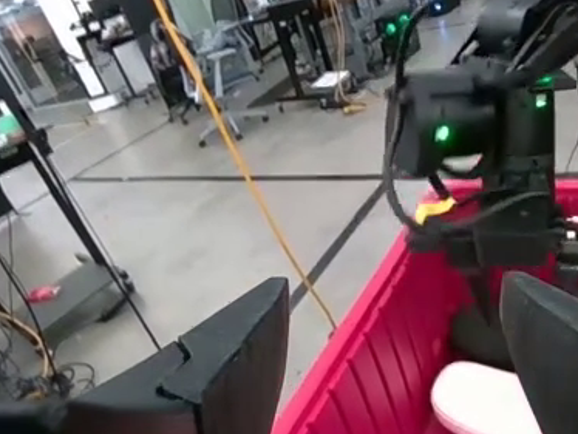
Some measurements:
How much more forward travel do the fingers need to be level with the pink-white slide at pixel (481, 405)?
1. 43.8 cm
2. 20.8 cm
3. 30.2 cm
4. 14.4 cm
3
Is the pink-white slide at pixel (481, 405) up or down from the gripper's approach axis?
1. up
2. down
2
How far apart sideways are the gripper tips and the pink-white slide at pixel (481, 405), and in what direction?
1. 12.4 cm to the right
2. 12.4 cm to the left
1
